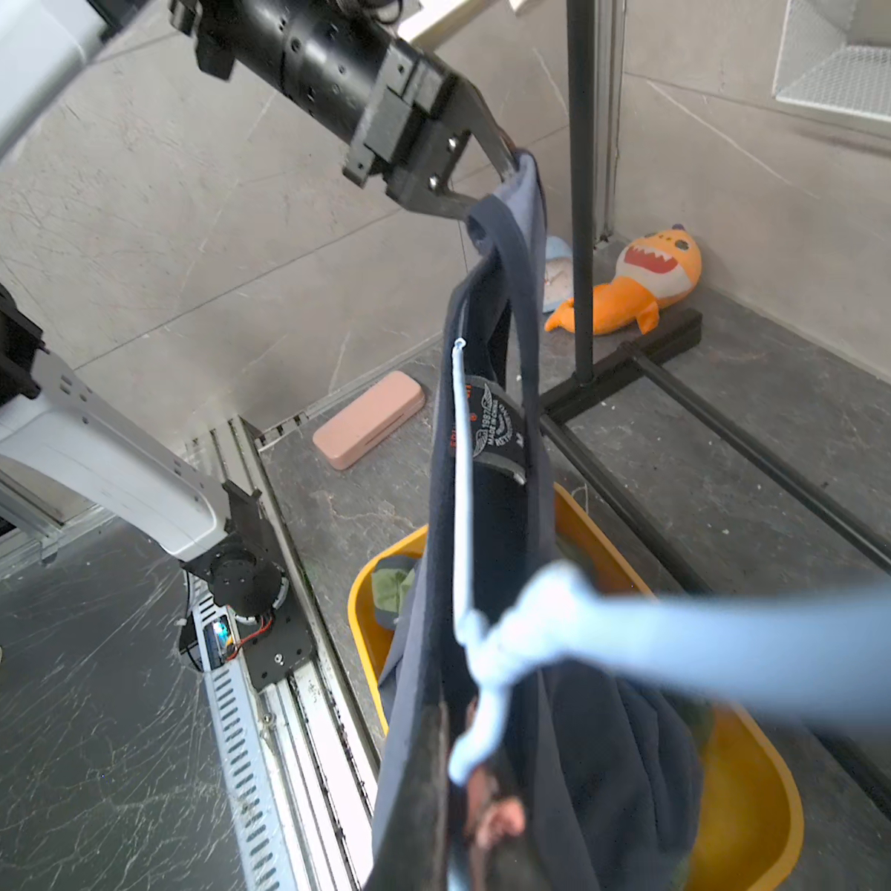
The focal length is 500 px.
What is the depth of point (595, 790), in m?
0.30
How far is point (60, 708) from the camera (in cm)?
55.0
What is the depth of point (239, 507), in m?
0.49
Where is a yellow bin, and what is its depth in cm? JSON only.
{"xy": [752, 811], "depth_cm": 36.7}
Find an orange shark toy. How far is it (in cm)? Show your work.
Pixel: (658, 264)
Edges: (618, 259), (665, 307)
Apparent span = sqrt((665 - 618)**2 + (307 - 259)**2) = 67 px
Real span ~ 9.5 cm
Distance = focal length * real span / apparent span = 500 * 9.5 / 67 = 70.9 cm
